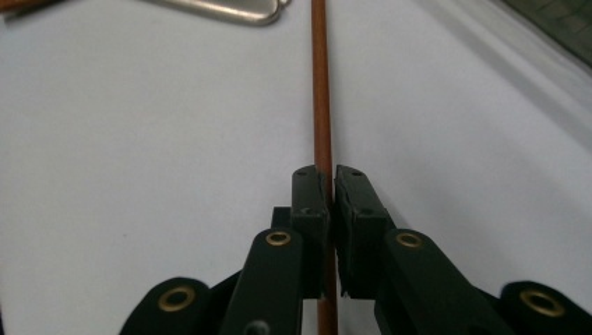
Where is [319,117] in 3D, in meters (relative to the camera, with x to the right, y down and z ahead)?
(0.010, -0.021, 0.132)

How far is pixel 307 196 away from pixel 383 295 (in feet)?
0.099

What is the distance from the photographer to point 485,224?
112 millimetres

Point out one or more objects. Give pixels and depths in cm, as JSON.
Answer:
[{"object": "chopstick", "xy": [321, 84], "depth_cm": 13.8}]

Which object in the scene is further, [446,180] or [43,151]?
[43,151]

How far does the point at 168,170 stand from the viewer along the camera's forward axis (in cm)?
13.3

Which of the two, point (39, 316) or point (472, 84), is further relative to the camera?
point (472, 84)

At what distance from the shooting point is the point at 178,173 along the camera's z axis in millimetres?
132

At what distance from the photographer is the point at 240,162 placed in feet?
0.431

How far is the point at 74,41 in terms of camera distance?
6.75 inches

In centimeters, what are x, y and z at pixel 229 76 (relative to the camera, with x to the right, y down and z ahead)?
(-3.3, -4.6, 15.1)

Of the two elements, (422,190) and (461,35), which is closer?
(422,190)

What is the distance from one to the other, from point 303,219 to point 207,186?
68 millimetres

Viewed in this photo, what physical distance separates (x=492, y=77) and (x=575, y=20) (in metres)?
0.038

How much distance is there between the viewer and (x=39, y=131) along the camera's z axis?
5.82 inches

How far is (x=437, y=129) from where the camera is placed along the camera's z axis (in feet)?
0.424

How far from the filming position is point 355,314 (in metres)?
0.085

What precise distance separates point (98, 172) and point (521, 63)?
199mm
